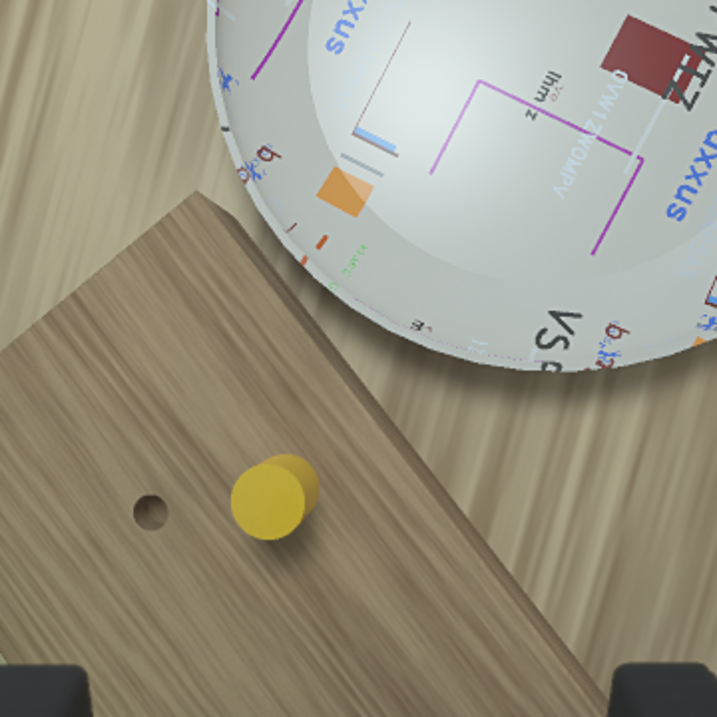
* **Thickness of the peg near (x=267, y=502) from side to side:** 0.6 inches
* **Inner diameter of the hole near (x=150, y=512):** 0.3 inches
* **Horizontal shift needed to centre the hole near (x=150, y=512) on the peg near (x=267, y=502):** 1.2 inches
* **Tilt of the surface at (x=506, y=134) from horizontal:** 0°
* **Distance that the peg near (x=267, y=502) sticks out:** 0.7 inches
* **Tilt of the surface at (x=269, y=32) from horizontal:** 27°
